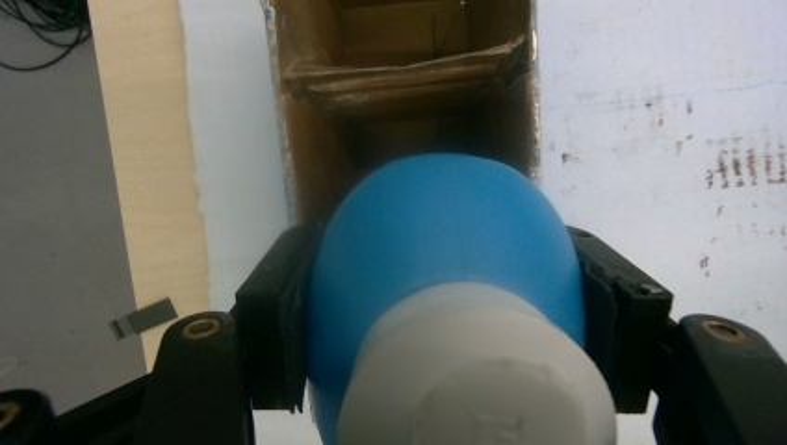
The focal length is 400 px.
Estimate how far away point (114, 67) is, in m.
0.352
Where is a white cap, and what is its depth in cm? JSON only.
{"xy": [474, 375], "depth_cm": 5.0}
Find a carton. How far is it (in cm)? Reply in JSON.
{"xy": [387, 101], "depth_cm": 23.6}
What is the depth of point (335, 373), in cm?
7.5
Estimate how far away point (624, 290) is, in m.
0.074
